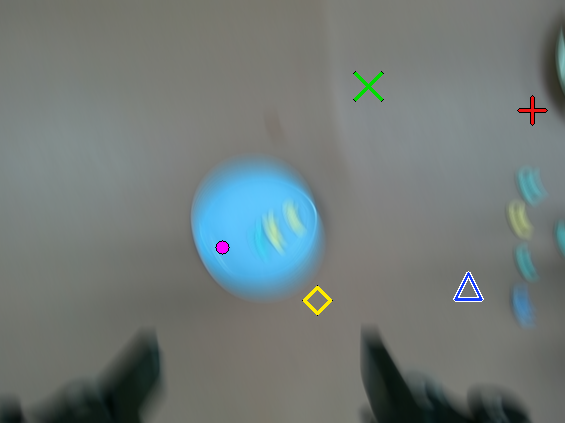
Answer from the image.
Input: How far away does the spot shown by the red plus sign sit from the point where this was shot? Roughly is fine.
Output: 53 cm
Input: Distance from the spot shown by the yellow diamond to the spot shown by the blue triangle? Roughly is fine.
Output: 25 cm
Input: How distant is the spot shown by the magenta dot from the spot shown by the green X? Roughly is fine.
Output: 34 cm
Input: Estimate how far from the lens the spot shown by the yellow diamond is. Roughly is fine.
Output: 57 cm
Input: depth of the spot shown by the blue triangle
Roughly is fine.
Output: 56 cm
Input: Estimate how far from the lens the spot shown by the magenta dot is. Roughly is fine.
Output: 55 cm
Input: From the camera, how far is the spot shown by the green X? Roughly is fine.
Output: 53 cm
